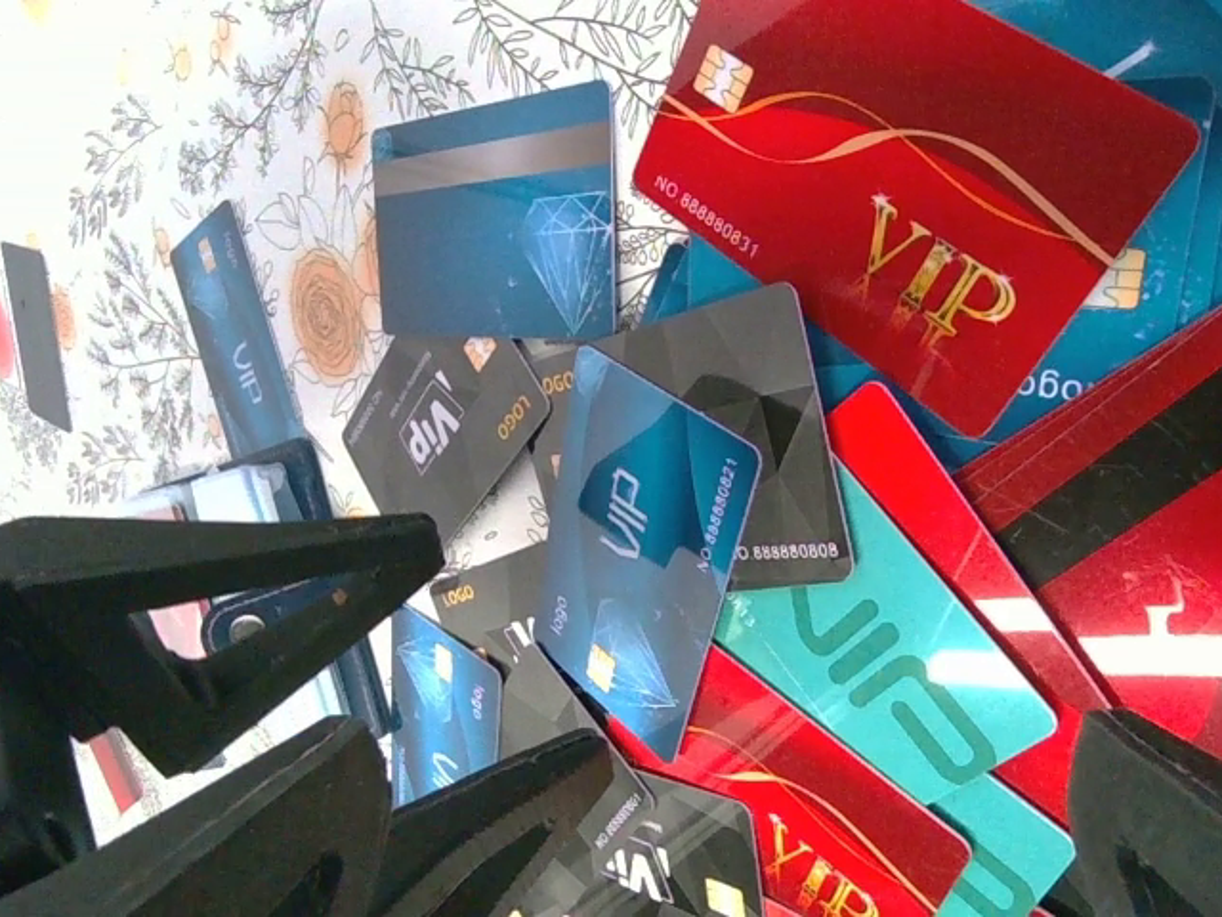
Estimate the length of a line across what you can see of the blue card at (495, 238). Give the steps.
Real size ≈ 5.3 cm
Edge pixels: (491, 106), (498, 335)
Size in the image = √((498 − 491)² + (335 − 106)²) = 229 px
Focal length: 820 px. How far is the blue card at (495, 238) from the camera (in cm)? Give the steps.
Depth = focal length × real size / size in the image = 820 × 5.3 / 229 = 19.0 cm
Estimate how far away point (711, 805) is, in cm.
18.8
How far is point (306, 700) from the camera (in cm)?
29.1
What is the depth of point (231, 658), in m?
0.182
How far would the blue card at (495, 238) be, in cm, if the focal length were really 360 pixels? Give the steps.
Depth = focal length × real size / size in the image = 360 × 5.3 / 229 = 8.3 cm
